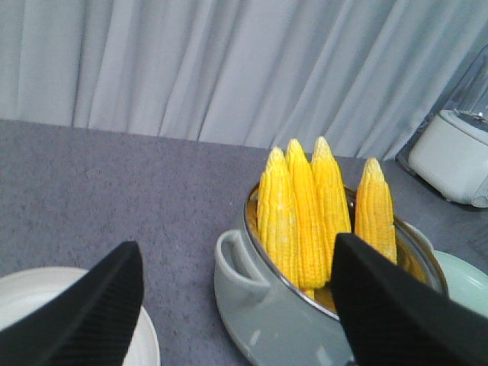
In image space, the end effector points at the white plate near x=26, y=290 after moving down.
